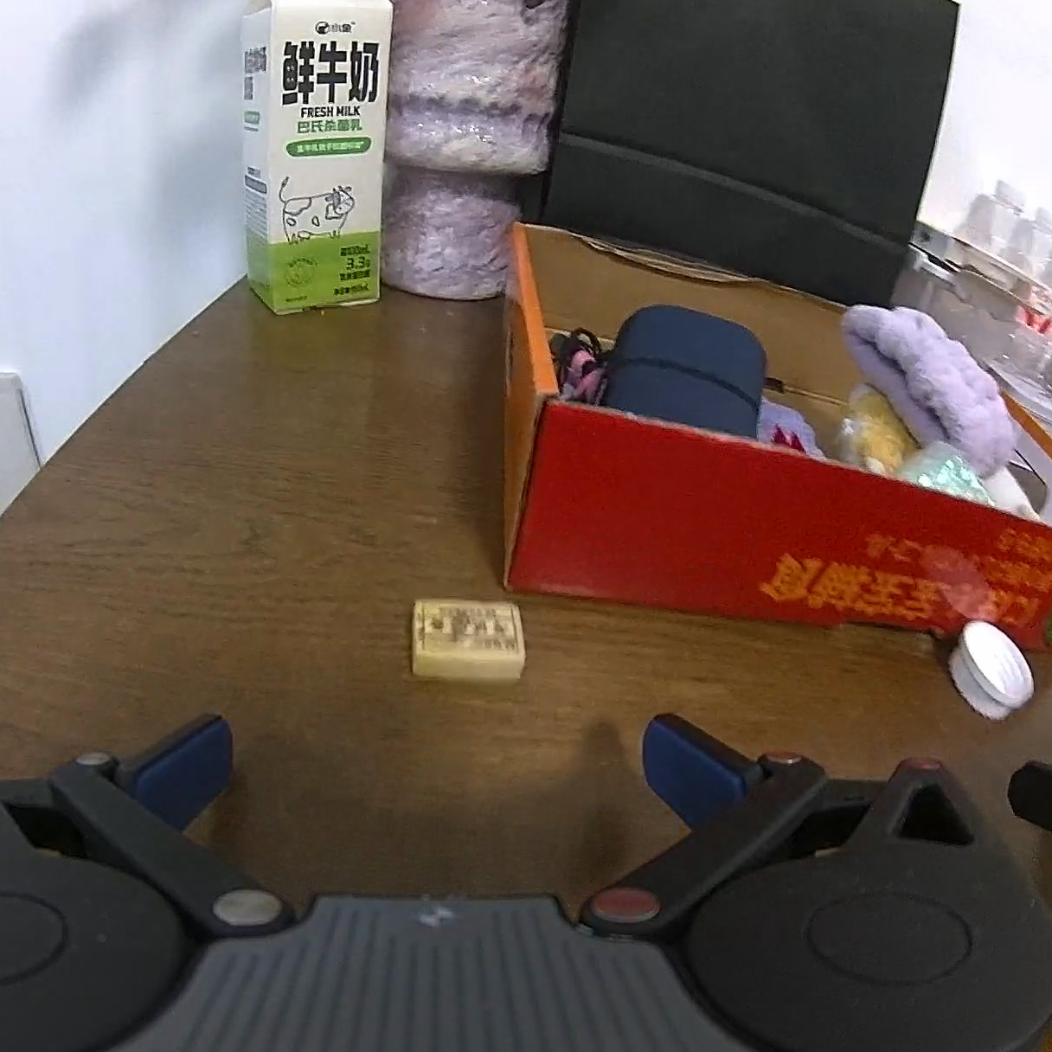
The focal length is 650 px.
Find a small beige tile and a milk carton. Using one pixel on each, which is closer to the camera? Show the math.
Small beige tile: pixel (468, 639), depth ≈ 17.9 cm
Milk carton: pixel (315, 150), depth ≈ 31.1 cm
Comparison: 17.9 < 31.1
Answer: small beige tile
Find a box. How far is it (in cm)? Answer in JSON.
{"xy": [704, 522], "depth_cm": 18.1}
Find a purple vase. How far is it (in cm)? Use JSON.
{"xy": [471, 150], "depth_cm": 33.1}
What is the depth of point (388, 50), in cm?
28.5
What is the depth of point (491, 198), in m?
0.373
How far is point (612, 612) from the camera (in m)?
0.207
